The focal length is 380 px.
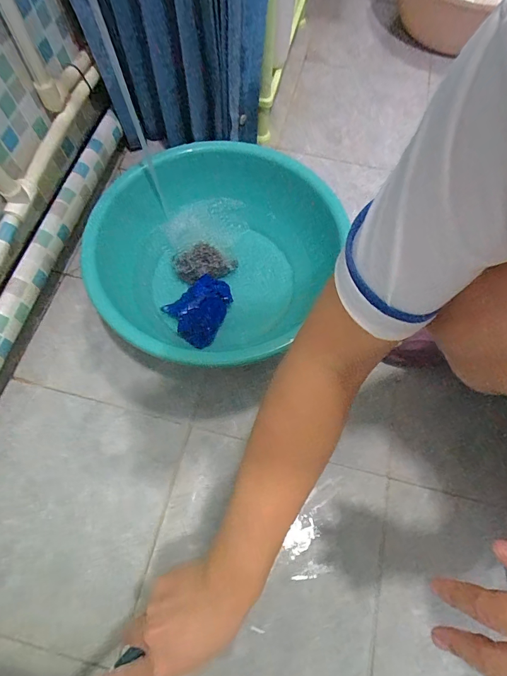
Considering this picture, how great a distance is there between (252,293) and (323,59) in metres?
0.717

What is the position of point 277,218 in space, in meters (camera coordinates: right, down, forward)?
(0.042, -0.214, 0.673)

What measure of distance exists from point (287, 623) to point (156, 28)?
814mm

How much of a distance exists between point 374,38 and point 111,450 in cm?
117.2

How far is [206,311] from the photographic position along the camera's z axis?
61.1cm

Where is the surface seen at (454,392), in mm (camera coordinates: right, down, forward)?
(315, 86, 590)

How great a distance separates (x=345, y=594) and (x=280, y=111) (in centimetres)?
90.3

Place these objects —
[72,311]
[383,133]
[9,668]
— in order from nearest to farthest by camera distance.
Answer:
[9,668] < [72,311] < [383,133]

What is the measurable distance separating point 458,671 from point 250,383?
44.2 cm

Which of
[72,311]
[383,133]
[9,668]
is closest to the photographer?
[9,668]

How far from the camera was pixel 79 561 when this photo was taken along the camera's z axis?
501 millimetres

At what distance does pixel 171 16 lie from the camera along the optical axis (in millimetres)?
513

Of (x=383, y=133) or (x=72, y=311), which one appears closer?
(x=72, y=311)

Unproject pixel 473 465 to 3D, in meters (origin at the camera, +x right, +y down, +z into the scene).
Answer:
(0.329, 0.190, 0.561)

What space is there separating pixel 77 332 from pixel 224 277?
0.263m

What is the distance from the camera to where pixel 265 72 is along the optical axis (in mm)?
654

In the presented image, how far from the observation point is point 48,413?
57.9 centimetres

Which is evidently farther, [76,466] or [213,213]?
[213,213]

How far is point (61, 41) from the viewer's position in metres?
0.596

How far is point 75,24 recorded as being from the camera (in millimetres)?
651

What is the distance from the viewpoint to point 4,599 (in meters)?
0.479

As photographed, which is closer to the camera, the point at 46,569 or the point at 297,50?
the point at 46,569

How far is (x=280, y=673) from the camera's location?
1.509 feet
